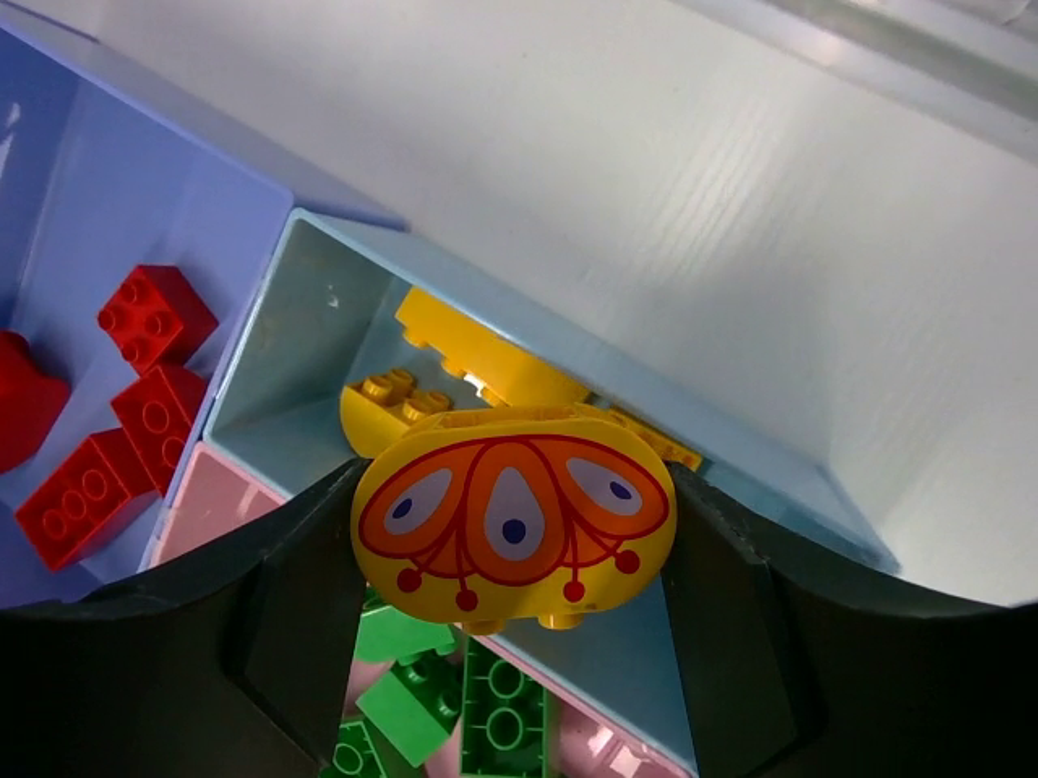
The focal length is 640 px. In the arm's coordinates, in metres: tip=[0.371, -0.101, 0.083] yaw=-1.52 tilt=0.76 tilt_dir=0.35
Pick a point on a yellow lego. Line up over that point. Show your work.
Yellow lego: at (498, 514)
Spot straight below the gripper: (513, 475)
Gap right in the picture ≈ 0.007 m (as if seen from straight overhead; perspective puts the point's pixel left of the landing spot)
Gap up in the picture ≈ 0.002 m
Picture right, in the arm's axes = (cos(yaw), sin(yaw)) = (cos(-1.52), sin(-1.52)) = (0.051, -0.999)
Picture up, in the arm's axes = (-sin(yaw), cos(yaw)) = (0.999, 0.051)
Move = gap right · picture right + gap up · picture up = 0.007 · (0.051, -0.999) + 0.002 · (0.999, 0.051) = (0.002, -0.007) m
Target = tip + move = (0.371, -0.101) + (0.002, -0.007) = (0.373, -0.108) m
Distance to move = √(0.002² + (-0.007)²) = 0.007 m
Lined up to begin with (within 0.02 m)? 0.007 < 0.02, so yes
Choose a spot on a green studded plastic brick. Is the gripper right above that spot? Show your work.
Green studded plastic brick: at (506, 709)
Spot straight below the gripper: (513, 475)
Gap right in the picture ≈ -0.019 m
Gap up in the picture ≈ -0.098 m
Picture right, in the arm's axes = (cos(yaw), sin(yaw)) = (cos(-1.52), sin(-1.52)) = (0.051, -0.999)
Picture up, in the arm's axes = (-sin(yaw), cos(yaw)) = (0.999, 0.051)
Move = gap right · picture right + gap up · picture up = -0.019 · (0.051, -0.999) + (-0.098) · (0.999, 0.051) = (-0.099, 0.014) m
Target = tip + move = (0.371, -0.101) + (-0.099, 0.014) = (0.272, -0.087) m
Distance to move = √((-0.099)² + 0.014²) = 0.100 m
Lined up (within 0.02 m)? 0.100 ≥ 0.02, so no
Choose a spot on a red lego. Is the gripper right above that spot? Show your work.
Red lego: at (156, 320)
Spot straight below the gripper: (513, 475)
Gap right in the picture ≈ -0.157 m
Gap up in the picture ≈ 0.035 m
Picture right, in the arm's axes = (cos(yaw), sin(yaw)) = (cos(-1.52), sin(-1.52)) = (0.051, -0.999)
Picture up, in the arm's axes = (-sin(yaw), cos(yaw)) = (0.999, 0.051)
Move = gap right · picture right + gap up · picture up = -0.157 · (0.051, -0.999) + 0.035 · (0.999, 0.051) = (0.027, 0.159) m
Target = tip + move = (0.371, -0.101) + (0.027, 0.159) = (0.398, 0.058) m
Distance to move = √(0.027² + 0.159²) = 0.161 m
Lined up (within 0.02 m)? 0.161 ≥ 0.02, so no
